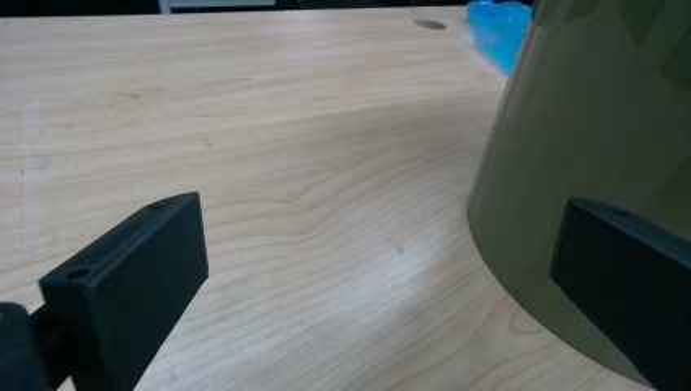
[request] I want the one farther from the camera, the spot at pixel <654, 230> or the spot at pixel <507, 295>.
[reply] the spot at pixel <507, 295>
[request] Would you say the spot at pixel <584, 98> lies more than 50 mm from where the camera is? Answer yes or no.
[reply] yes
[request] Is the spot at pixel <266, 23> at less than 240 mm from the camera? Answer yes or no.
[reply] no
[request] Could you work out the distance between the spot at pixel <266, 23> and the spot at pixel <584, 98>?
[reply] 405 mm
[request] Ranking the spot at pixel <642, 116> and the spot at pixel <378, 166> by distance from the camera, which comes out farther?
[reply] the spot at pixel <378, 166>
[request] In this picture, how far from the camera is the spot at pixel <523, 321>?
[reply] 161 mm
